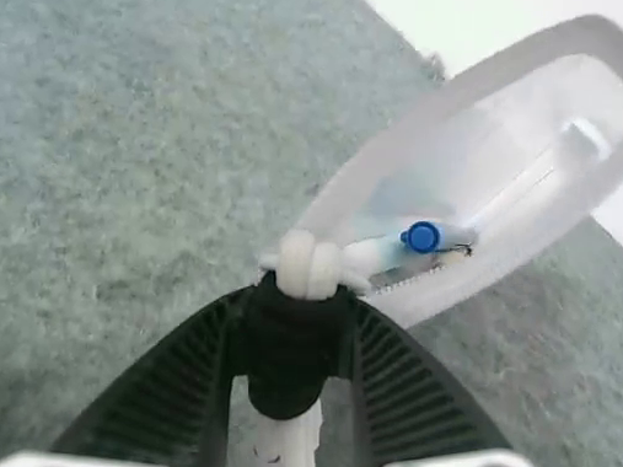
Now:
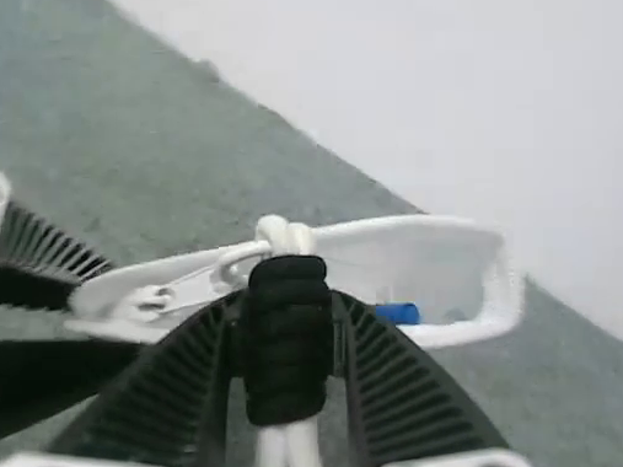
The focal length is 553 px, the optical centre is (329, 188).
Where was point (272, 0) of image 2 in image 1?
[533, 6]
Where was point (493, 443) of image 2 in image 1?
on the gripper
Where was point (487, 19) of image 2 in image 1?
out of view
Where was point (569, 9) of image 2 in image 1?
out of view
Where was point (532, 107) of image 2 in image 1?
out of view
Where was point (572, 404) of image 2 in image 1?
out of view
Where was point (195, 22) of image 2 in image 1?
[437, 17]
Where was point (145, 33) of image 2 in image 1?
[380, 21]
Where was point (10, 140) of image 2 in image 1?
[248, 92]
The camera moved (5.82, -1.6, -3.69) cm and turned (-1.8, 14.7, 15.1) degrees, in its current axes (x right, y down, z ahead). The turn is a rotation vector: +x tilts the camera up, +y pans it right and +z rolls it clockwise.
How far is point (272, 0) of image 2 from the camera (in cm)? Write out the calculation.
In image 1: (533, 6)
Lens distortion: small
With the camera's turn undone = (533, 6) rotated by (1.8, -14.7, -15.1) degrees = (332, -31)
Disparity in x = 332 - 272 = 60 px
Pixels from centre = 332 - 329 = 3 px
Depth = (focal length * move right - pixels from centre * move ahead) / disparity = (553 * 5.82 - 3 * (-3.69)) / 60 = (3218.46 - (-11.07)) / 60 = 3229.53 / 60 = 53.8 cm
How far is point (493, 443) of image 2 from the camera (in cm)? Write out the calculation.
In image 1: it moves with the camera, so can't triangulate
Depth by eye ≈ 8.1 cm
